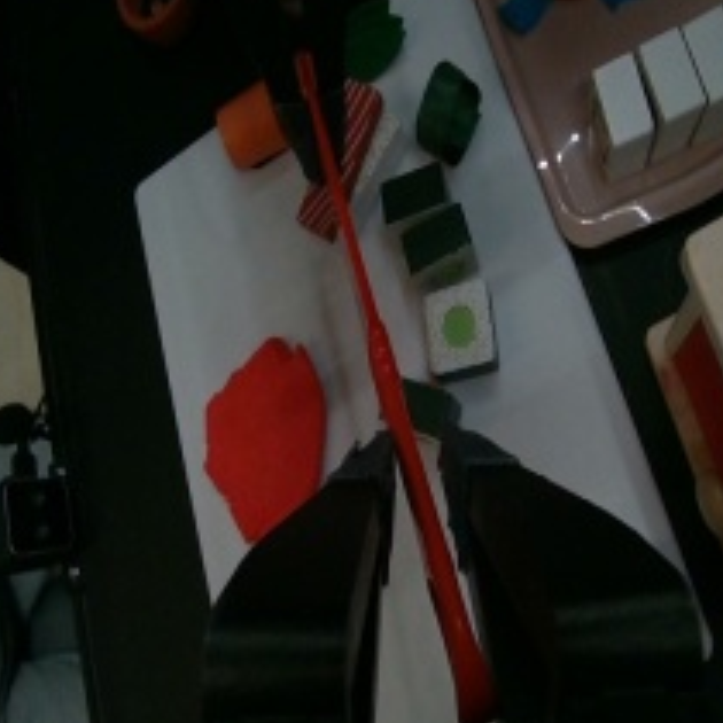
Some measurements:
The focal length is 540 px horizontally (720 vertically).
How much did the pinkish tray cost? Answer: The photo doesn't show what the tray cost, so I can't tell.
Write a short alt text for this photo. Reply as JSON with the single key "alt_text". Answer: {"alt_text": "Dark gripper fingers over a white board holding a long red strand, a flat red piece and several small toy-like blocks"}
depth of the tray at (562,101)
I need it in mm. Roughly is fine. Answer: 316 millimeters
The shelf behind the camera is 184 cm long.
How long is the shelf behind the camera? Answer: 184 cm
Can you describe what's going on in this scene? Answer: Black gripper fingers reach over a white board on a dark surface, with a long, thin red strand running between them. On the board are a flat red piece, dark green and white blocks, and a red-and-white striped piece. Part of a pinkish tray with white blocks shows at the upper right.
